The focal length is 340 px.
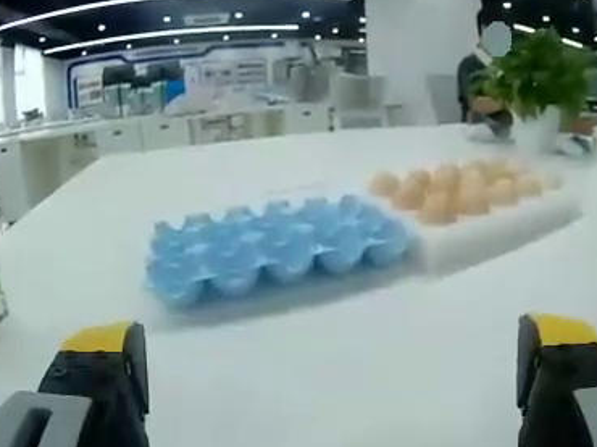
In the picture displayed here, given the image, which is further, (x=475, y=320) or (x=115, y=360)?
(x=475, y=320)

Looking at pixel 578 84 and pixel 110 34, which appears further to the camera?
pixel 110 34

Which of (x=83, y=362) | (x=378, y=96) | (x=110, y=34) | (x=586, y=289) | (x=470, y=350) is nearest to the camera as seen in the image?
(x=83, y=362)

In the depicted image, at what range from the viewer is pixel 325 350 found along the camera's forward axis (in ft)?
0.721

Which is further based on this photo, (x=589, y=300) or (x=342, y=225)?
(x=342, y=225)

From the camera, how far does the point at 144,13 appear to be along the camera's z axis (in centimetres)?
459.3

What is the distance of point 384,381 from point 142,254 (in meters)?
0.291

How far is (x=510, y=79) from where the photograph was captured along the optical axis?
70.0 centimetres

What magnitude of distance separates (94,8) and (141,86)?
1.656 m

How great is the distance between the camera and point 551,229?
1.090ft

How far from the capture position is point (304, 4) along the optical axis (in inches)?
195.61

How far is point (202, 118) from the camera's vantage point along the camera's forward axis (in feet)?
8.811

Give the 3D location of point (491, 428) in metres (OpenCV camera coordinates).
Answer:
(0.097, 0.116, 0.138)

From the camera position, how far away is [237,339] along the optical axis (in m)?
0.234

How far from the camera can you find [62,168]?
113.89 inches

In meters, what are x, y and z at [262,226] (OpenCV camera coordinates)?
(-0.035, 0.004, 0.332)

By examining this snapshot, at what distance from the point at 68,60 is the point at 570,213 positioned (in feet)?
22.841

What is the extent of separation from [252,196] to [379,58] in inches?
149.24

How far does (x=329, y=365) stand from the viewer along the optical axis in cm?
20.7

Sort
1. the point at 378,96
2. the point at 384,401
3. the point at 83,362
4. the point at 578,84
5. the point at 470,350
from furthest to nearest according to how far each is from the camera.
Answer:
the point at 378,96 > the point at 578,84 > the point at 470,350 > the point at 384,401 > the point at 83,362

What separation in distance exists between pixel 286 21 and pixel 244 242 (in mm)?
5890

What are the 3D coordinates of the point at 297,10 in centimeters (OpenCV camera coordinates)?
(-6.8, -359.4, 502.9)

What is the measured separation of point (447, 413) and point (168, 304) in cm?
22.5
